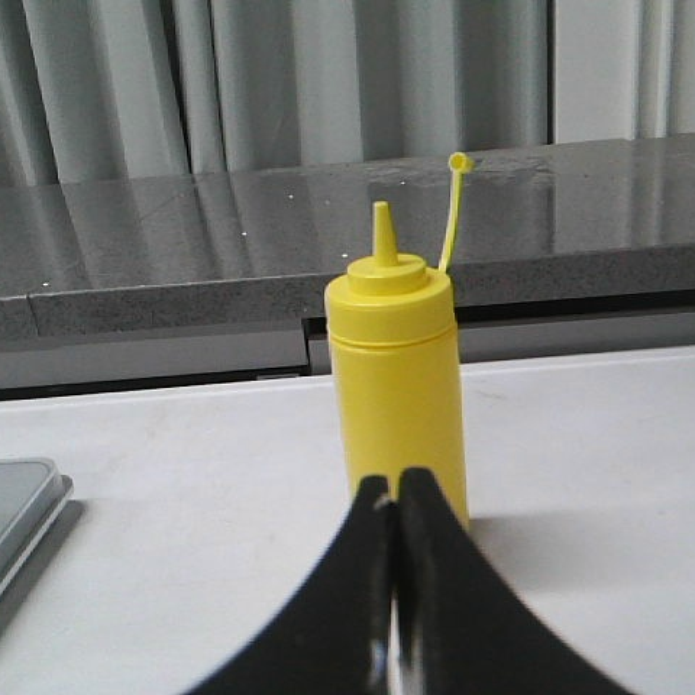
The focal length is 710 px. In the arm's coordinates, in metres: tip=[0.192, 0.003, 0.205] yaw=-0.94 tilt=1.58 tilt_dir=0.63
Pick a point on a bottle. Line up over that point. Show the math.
Bottle: at (391, 304)
Going straight down, the gripper lands: below the picture
Offset right in the picture ≈ -0.009 m
Offset up in the picture ≈ 0.197 m
Picture right, in the arm's axes = (cos(yaw), sin(yaw)) = (cos(-0.94), sin(-0.94)) = (0.590, -0.808)
Picture up, in the arm's axes = (-sin(yaw), cos(yaw)) = (0.808, 0.590)
Move = offset right × picture right + offset up × picture up = -0.009 × (0.590, -0.808) + 0.197 × (0.808, 0.590) = (0.154, 0.124) m
Target = tip + move = (0.192, 0.003) + (0.154, 0.124) = (0.346, 0.127) m
Distance to move = √(0.154² + 0.124²) = 0.198 m
Lined up before moving (within 0.02 m)? 0.198 ≥ 0.02, so no
